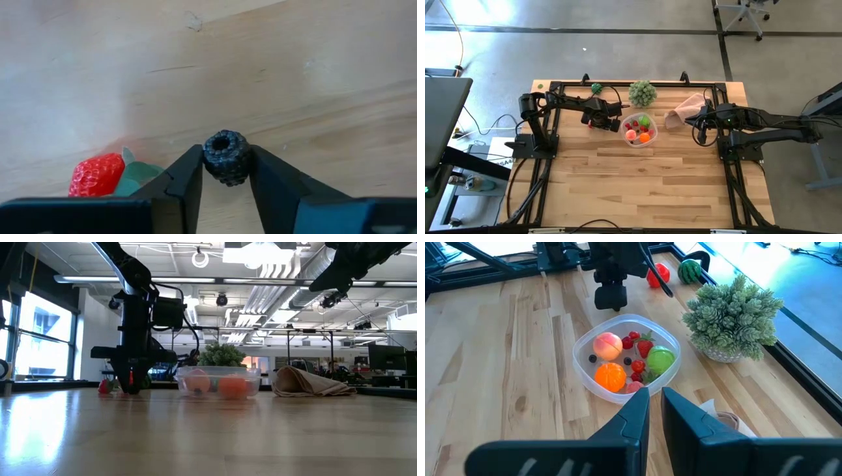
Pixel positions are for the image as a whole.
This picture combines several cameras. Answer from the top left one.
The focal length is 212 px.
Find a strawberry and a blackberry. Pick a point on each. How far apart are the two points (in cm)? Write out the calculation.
Strawberry: pixel (96, 175), depth: about 9.6 cm
Blackberry: pixel (226, 157), depth: about 9.3 cm
Offset across the image: about 6.0 cm
Depth offset = 9.6 - 9.3 = 0.3 cm
Distance = sqrt(offset across the image^2 + depth offset^2) = sqrt(6.0^2 + 0.3^2) = 6.0 cm
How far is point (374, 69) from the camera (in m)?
0.103
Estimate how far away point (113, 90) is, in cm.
11.3
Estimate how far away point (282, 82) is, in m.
0.106
